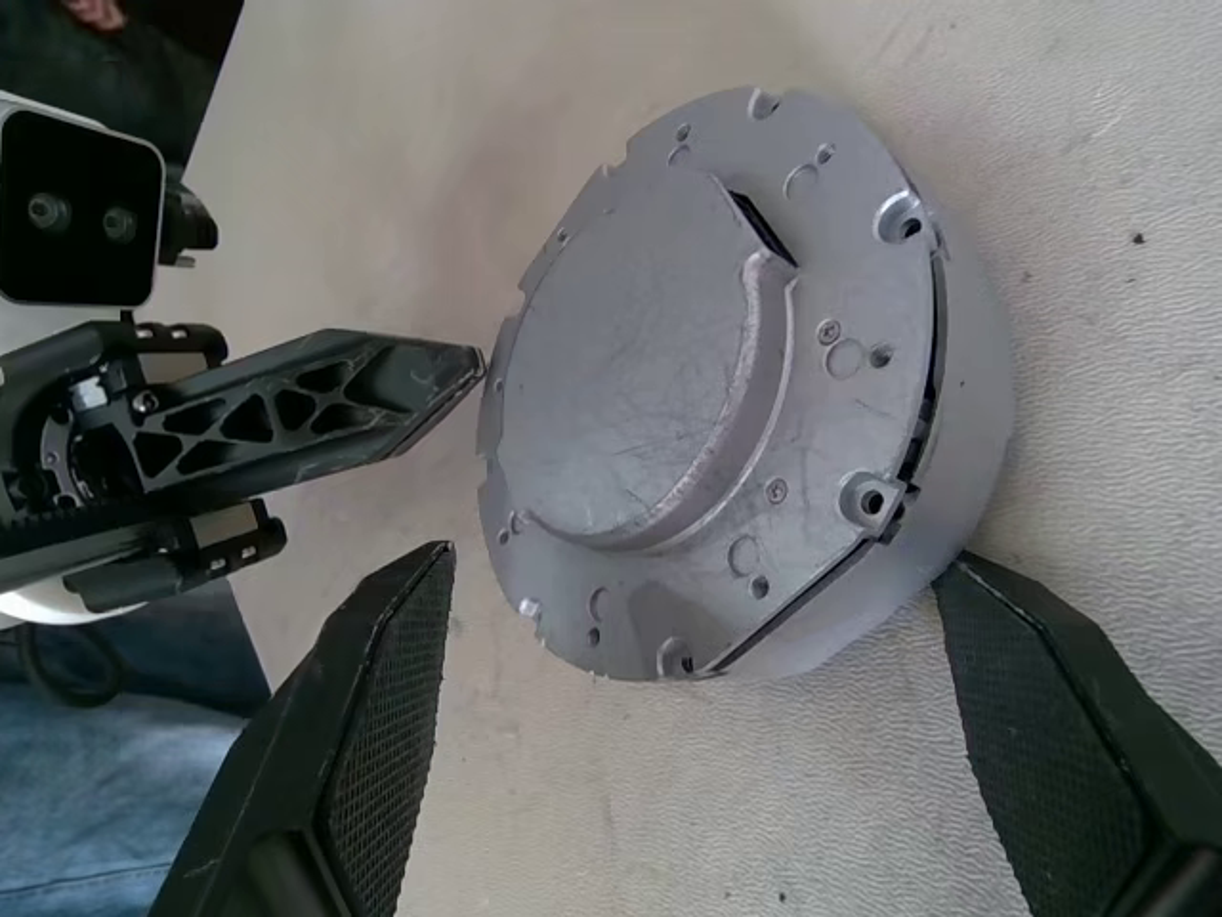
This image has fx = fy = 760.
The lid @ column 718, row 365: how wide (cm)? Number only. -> 8.4
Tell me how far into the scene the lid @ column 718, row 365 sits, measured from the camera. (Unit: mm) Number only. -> 95
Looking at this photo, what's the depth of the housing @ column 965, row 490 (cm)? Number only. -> 9.0
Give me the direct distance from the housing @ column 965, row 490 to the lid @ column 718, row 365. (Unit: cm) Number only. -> 3.3
